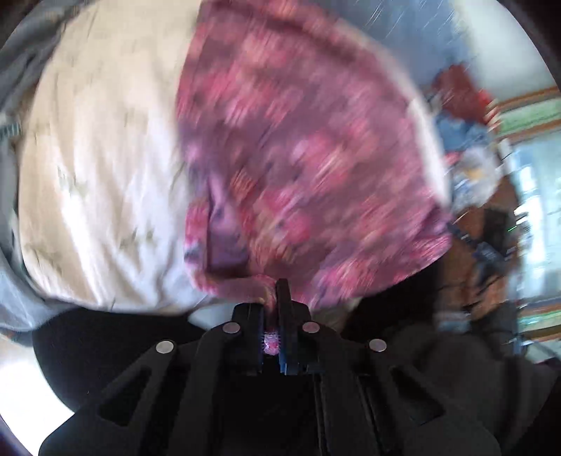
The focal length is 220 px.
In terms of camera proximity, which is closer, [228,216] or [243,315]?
[243,315]

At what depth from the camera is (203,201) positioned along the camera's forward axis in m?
0.098

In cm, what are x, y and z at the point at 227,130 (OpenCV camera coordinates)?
(-2.3, -5.2, 10.0)

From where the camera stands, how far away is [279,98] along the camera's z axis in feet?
0.345

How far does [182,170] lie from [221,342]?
78 mm

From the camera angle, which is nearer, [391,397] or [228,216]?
[391,397]

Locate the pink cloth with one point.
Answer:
(298, 147)

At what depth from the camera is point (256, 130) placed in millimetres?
106

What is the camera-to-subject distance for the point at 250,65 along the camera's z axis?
3.69 inches

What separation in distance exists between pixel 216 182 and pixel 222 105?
4.2 centimetres

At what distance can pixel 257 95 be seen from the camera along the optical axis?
100 mm

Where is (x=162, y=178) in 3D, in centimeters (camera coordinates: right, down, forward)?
(-5.5, -2.6, 9.4)

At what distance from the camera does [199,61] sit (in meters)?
0.085

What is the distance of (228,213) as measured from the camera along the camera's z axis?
0.101 m

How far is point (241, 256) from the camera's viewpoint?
0.109 m

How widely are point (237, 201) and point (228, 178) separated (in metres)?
0.013

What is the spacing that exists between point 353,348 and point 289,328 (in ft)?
0.079

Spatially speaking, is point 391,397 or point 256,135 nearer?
point 391,397
